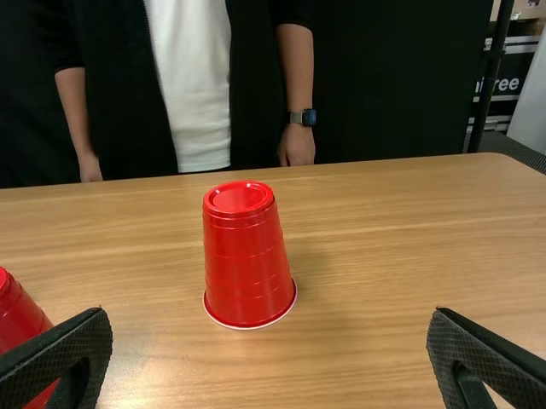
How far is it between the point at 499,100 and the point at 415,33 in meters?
1.69

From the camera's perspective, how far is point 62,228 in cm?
48.6

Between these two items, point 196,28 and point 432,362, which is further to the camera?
point 196,28

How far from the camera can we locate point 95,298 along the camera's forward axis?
13.89 inches

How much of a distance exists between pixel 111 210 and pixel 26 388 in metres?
0.51

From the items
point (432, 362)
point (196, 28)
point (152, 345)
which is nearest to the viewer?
point (432, 362)

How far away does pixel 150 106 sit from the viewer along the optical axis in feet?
2.01

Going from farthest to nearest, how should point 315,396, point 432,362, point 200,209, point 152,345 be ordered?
point 200,209 → point 152,345 → point 315,396 → point 432,362

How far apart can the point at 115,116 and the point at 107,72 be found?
77 millimetres

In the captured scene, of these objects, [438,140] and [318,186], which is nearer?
[318,186]

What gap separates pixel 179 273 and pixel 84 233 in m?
0.19

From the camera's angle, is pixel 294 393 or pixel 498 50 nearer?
pixel 294 393

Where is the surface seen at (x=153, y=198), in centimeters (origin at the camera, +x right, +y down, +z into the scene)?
(-19.0, -1.3, 55.3)

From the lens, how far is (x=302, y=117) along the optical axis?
67.1 centimetres

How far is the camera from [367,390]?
0.25m

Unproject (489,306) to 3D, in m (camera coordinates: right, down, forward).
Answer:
(0.209, 0.095, 0.308)

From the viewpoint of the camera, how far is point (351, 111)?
0.92 m

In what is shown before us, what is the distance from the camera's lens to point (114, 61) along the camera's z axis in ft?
1.88

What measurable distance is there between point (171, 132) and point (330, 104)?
0.46m

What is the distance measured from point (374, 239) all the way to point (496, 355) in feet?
1.17

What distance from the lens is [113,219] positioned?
0.50 metres

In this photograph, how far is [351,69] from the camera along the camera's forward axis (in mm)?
868

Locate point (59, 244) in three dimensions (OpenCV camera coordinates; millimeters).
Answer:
(-285, 54, 449)
